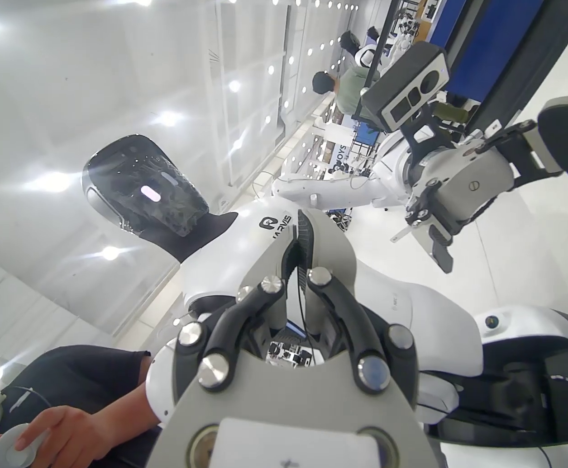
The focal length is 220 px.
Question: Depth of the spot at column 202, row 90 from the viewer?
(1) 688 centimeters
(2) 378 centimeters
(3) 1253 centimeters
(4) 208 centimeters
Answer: 2

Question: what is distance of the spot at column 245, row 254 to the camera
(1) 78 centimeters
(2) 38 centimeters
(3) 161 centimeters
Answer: 2

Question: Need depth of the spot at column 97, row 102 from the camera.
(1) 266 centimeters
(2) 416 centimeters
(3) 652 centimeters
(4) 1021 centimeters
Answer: 1

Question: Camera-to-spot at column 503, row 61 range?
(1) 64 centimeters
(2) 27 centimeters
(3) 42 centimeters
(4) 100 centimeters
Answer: 4

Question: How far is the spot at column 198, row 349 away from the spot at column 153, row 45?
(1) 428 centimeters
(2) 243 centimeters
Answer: 1

